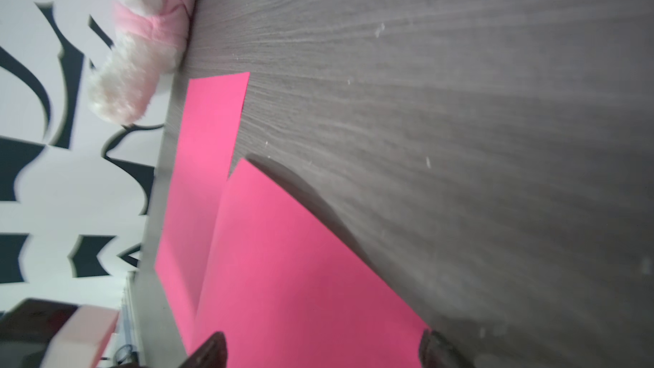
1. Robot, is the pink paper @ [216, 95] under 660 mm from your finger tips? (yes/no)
Yes
